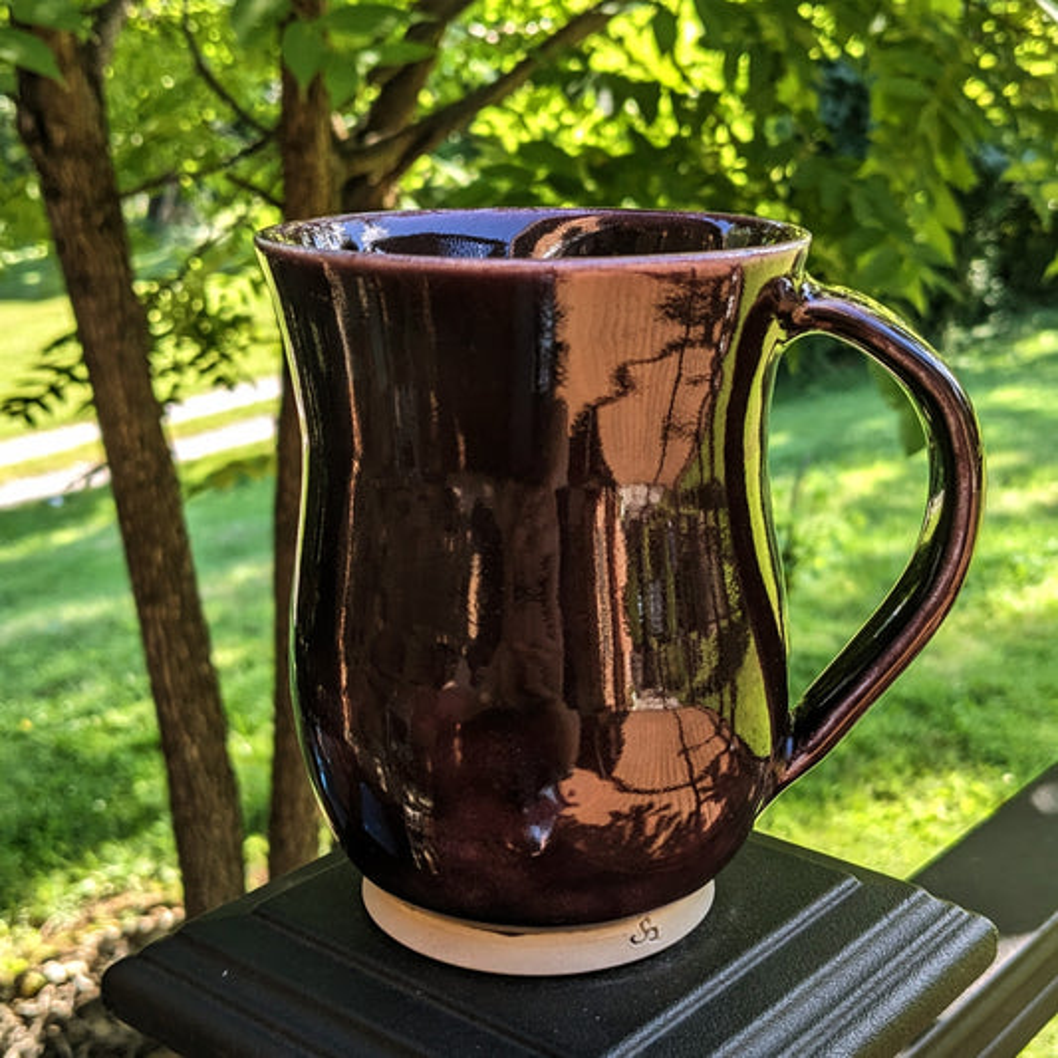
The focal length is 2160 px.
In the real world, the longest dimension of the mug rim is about 0.089 meters.
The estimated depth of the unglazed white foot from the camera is 0.358 meters.
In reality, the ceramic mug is 0.105 meters wide.
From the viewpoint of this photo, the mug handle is 0.358 meters away.
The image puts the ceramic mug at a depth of 0.332 meters.
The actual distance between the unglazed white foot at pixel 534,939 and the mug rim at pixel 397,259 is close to 0.117 meters.
